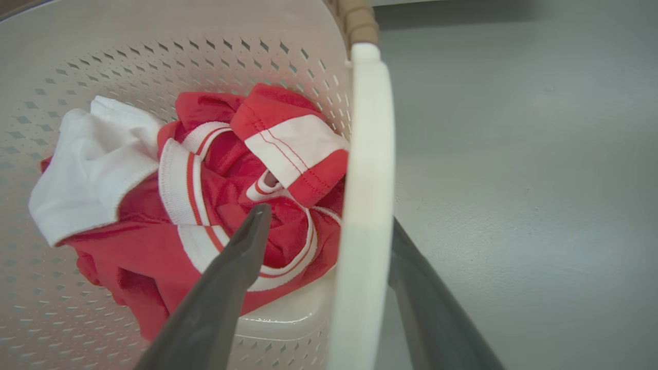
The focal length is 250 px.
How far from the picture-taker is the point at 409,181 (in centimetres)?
21.7

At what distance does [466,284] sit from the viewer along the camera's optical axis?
195 mm

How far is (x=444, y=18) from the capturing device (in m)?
0.226

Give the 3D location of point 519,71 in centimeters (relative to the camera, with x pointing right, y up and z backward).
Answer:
(15.8, 11.1, -20.6)

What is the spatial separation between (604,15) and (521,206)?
6.93 inches

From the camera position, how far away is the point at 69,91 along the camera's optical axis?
19.2 cm

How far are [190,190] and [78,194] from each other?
0.056 m

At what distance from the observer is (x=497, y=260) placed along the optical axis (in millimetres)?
192

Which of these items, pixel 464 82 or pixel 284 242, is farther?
pixel 464 82

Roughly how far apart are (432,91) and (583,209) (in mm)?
148

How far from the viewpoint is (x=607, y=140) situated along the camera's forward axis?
0.599 feet

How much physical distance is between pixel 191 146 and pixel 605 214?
303mm

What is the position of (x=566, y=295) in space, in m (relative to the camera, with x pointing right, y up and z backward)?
(0.171, -0.065, -0.177)

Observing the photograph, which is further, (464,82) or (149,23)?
(464,82)

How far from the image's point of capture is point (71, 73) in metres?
0.185

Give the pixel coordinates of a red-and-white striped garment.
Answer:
[287, 153]

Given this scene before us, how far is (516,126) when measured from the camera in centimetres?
20.1
